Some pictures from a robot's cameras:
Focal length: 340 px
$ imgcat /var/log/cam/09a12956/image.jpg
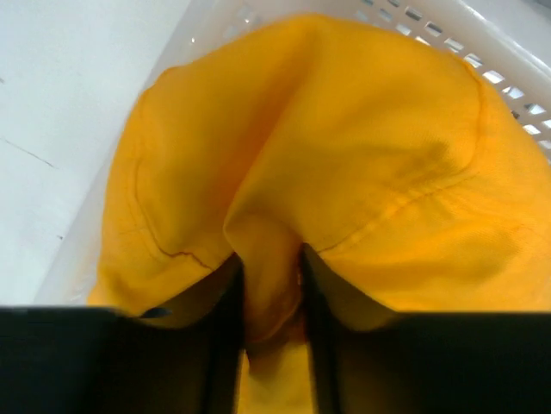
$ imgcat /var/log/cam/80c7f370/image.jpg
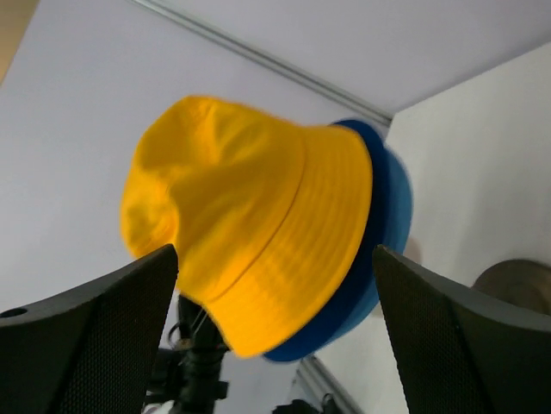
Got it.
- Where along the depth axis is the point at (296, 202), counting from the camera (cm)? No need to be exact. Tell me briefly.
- Roughly 23 centimeters.
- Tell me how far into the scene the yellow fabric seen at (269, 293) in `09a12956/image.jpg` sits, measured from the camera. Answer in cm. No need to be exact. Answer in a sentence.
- The yellow fabric seen at (269, 293) in `09a12956/image.jpg` sits about 13 centimeters away.
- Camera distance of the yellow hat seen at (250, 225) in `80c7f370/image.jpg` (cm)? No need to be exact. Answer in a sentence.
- It's roughly 23 centimeters from the lens.
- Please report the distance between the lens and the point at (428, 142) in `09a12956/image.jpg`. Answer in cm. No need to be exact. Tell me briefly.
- Roughly 14 centimeters from the viewpoint.
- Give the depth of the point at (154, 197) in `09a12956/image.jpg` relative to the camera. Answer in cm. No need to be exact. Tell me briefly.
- 16 centimeters.
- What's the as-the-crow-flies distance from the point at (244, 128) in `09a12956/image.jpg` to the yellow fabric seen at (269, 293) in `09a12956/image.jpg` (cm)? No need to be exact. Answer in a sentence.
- It comes to 7 centimeters.
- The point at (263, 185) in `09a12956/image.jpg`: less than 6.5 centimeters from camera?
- No
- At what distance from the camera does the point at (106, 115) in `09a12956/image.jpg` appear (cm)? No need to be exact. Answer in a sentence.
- The point at (106, 115) in `09a12956/image.jpg` sits about 28 centimeters away.
